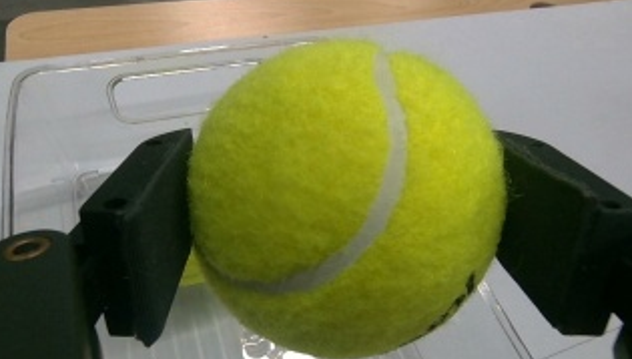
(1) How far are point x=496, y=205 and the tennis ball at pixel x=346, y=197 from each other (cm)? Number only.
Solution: 3.3
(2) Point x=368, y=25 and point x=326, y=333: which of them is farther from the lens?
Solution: point x=368, y=25
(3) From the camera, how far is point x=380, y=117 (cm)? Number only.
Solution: 7.8
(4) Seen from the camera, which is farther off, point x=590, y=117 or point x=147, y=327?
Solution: point x=590, y=117
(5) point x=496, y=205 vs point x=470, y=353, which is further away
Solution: point x=470, y=353
